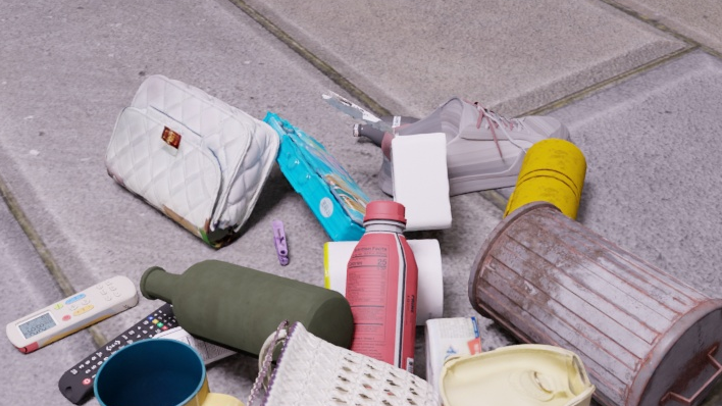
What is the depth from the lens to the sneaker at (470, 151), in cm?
104.7
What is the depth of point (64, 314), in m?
0.891
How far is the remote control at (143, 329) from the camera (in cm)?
86.3
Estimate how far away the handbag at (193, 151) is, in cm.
100.7
